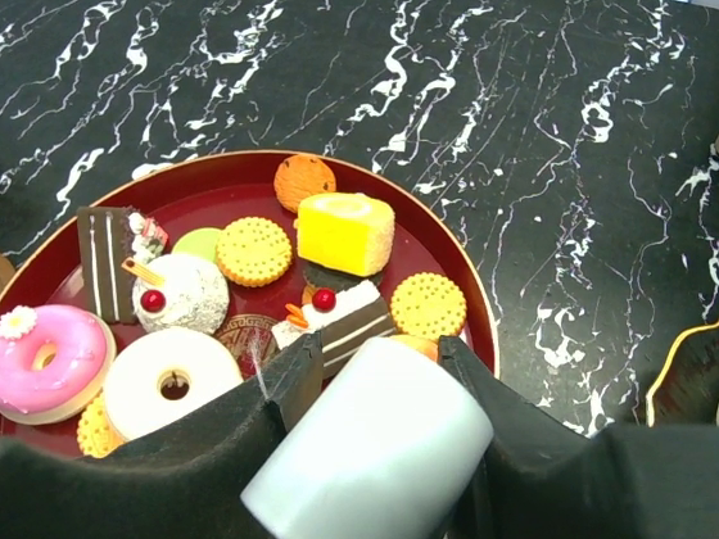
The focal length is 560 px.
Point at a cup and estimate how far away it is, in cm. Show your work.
Pixel: (355, 489)
Endpoints: (308, 412), (445, 524)
Size in pixels = √((445 - 308)² + (524 - 412)²) = 177 px
True size ≈ 2.6 cm
Depth = focal length × true size / size in pixels = 560 × 2.6 / 177 = 8.2 cm
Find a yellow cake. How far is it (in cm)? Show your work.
Pixel: (343, 220)
Endpoints: (295, 224), (391, 240)
Size in pixels = √((391 - 295)² + (240 - 224)²) = 97 px
True size ≈ 6.0 cm
Depth = focal length × true size / size in pixels = 560 × 6.0 / 97 = 34.6 cm
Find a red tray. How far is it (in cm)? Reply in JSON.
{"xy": [211, 190], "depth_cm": 39.8}
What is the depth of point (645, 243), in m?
0.383
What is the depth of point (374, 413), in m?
0.080
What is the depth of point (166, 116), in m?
0.440
